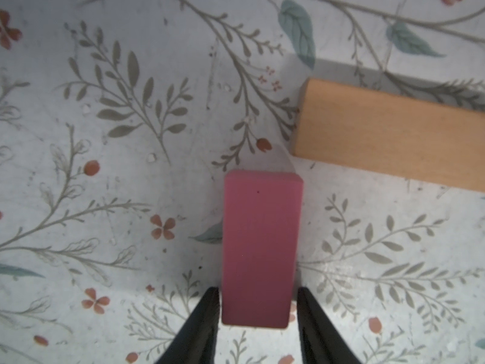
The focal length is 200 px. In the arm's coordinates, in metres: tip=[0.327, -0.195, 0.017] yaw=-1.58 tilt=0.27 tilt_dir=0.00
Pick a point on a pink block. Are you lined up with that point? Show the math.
Pink block: at (260, 249)
Where the gripper would land: (256, 296)
Offset right in the image ≈ 0.002 m
Offset up in the image ≈ 0.029 m
Image right, in the arm's axes = (cos(yaw), sin(yaw)) = (cos(-1.58), sin(-1.58)) = (-0.009, -1.000)
Image up, in the arm's axes = (-sin(yaw), cos(yaw)) = (1.000, -0.009)
Move = offset right × image right + offset up × image up = 0.002 × (-0.009, -1.000) + 0.029 × (1.000, -0.009) = (0.029, -0.002) m
Target = tip + move = (0.327, -0.195) + (0.029, -0.002) = (0.356, -0.197) m
Length of the move = √(0.029² + (-0.002)²) = 0.029 m
Lined up (within 0.02 m)? 0.029 ≥ 0.02, so no
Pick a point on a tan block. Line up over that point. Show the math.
Tan block: at (406, 136)
Where the gripper would land: (256, 296)
Offset right in the image ≈ 0.050 m
Offset up in the image ≈ 0.068 m
Image right, in the arm's axes = (cos(yaw), sin(yaw)) = (cos(-1.58), sin(-1.58)) = (-0.009, -1.000)
Image up, in the arm's axes = (-sin(yaw), cos(yaw)) = (1.000, -0.009)
Move = offset right × image right + offset up × image up = 0.050 × (-0.009, -1.000) + 0.068 × (1.000, -0.009) = (0.068, -0.051) m
Target = tip + move = (0.327, -0.195) + (0.068, -0.051) = (0.395, -0.246) m
Length of the move = √(0.068² + (-0.051)²) = 0.085 m
Lined up already (within 0.02 m)? 0.085 ≥ 0.02, so no
